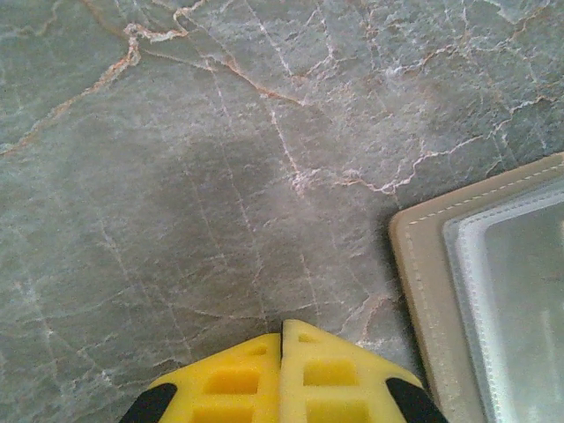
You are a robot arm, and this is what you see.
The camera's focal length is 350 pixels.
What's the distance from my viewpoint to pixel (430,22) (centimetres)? Around 9.6 cm
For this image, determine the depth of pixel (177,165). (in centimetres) Around 8.8 cm
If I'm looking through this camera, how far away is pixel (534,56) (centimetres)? Around 10.2 cm
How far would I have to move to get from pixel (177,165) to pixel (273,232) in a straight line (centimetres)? Around 3.0 cm
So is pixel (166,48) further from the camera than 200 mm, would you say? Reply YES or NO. NO
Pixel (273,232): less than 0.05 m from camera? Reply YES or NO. NO
